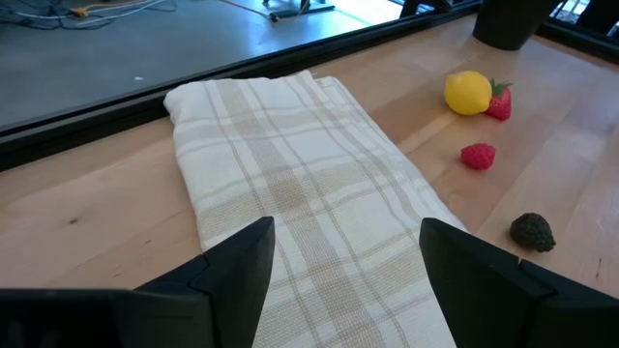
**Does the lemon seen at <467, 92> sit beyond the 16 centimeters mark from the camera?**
Yes

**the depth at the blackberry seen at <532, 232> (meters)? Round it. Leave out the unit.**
0.22

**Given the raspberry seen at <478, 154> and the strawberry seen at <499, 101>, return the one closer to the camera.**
raspberry

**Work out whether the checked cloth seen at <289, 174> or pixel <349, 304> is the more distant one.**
checked cloth seen at <289, 174>

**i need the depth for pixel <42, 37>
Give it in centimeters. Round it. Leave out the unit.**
194

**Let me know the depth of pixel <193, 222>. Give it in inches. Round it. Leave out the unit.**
8

